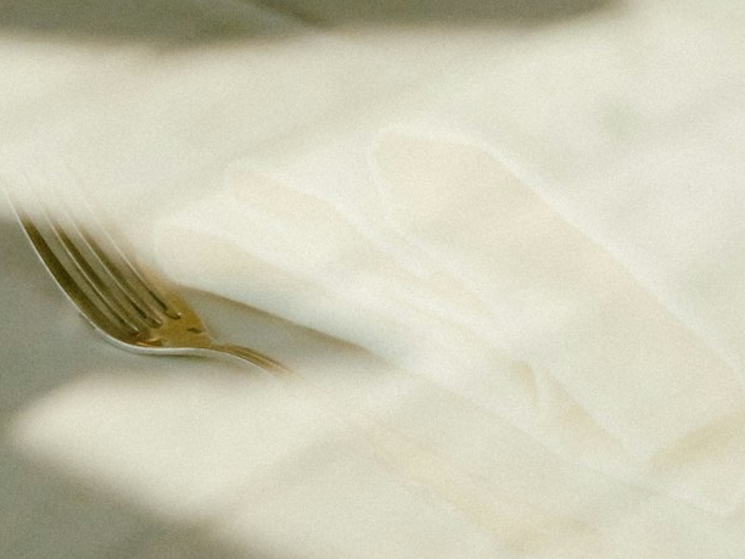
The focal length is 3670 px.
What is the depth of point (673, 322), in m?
0.975
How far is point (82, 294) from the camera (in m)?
0.995
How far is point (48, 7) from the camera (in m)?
1.172
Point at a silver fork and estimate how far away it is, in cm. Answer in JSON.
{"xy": [127, 295], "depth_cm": 99.6}
